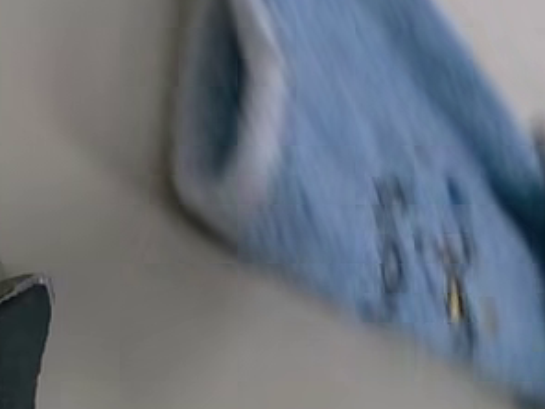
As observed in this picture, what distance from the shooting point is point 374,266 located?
15.4cm

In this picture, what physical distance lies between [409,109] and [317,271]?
0.238ft

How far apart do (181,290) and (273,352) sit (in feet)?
0.075

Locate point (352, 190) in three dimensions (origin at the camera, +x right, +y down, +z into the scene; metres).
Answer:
(0.017, -0.003, 0.155)

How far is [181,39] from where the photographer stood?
0.137m

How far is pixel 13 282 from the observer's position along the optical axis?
0.299ft

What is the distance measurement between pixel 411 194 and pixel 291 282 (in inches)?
2.09

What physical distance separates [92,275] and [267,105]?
0.043 metres

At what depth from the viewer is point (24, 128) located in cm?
10.5

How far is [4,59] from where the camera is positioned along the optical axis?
0.347 feet

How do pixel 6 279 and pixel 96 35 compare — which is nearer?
pixel 6 279

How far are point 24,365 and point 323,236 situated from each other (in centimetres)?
6.9

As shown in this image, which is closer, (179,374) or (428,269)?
(179,374)

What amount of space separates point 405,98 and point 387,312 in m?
0.066

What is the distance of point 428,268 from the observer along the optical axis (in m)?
0.175

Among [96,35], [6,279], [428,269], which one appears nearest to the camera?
[6,279]

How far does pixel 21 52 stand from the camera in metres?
0.109

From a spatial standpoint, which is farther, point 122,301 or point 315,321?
point 315,321

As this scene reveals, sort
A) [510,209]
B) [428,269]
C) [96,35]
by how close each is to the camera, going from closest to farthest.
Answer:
[96,35] → [428,269] → [510,209]

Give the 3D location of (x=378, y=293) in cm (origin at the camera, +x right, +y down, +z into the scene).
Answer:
(2.2, 1.9, 15.5)

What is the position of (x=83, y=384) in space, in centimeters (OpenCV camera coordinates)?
(-2.6, 2.5, 9.8)

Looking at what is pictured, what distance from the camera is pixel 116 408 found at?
0.101m

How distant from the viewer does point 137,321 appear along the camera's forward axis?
0.360 ft
